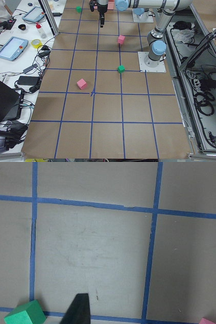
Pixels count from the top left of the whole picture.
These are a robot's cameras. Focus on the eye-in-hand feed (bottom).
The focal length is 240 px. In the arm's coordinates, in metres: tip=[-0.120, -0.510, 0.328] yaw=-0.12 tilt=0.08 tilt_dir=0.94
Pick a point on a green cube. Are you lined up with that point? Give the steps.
Green cube: at (24, 319)
Where the gripper would land: (147, 237)
Error right in the picture ≈ -0.235 m
Error up in the picture ≈ -0.147 m
Picture right, in the arm's axes = (cos(yaw), sin(yaw)) = (cos(-0.12), sin(-0.12)) = (0.993, -0.120)
Picture up, in the arm's axes = (-sin(yaw), cos(yaw)) = (0.120, 0.993)
Move = error right × picture right + error up × picture up = -0.235 × (0.993, -0.120) + (-0.147) × (0.120, 0.993) = (-0.251, -0.118) m
New position = tip + move = (-0.120, -0.510) + (-0.251, -0.118) = (-0.371, -0.628) m
Length of the move = √((-0.251)² + (-0.118)²) = 0.277 m
Lined up (within 0.02 m)? 0.277 ≥ 0.02, so no
